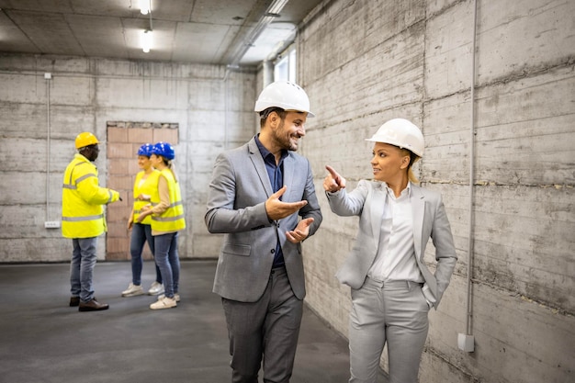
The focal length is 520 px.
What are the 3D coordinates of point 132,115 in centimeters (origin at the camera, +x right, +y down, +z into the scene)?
(-254, -125, 851)

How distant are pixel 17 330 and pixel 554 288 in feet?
14.8

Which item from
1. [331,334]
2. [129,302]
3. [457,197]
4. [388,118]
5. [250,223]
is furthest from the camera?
[129,302]

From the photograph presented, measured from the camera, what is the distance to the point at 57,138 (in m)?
8.23

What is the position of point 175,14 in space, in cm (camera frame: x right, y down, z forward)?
(-127, -202, 592)

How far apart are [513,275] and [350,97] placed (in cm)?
248

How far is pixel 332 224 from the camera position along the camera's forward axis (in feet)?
16.3

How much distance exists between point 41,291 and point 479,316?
214 inches

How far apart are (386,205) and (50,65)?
24.6 ft

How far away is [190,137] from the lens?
873 cm

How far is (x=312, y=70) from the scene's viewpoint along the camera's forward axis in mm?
5652

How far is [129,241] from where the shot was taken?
852cm

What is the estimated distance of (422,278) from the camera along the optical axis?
7.50ft

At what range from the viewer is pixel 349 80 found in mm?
4590

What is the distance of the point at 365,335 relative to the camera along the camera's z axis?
2275 mm

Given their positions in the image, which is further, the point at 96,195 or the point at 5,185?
the point at 5,185

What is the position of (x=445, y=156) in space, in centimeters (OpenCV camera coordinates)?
(93, -20, 305)

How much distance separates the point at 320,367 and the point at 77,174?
3.04 m

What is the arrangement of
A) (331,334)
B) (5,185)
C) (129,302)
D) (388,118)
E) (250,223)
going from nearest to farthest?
1. (250,223)
2. (388,118)
3. (331,334)
4. (129,302)
5. (5,185)

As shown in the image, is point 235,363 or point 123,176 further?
point 123,176

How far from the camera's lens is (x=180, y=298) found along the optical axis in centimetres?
607

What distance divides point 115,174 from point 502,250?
7.08 m

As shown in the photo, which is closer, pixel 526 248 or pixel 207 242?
pixel 526 248
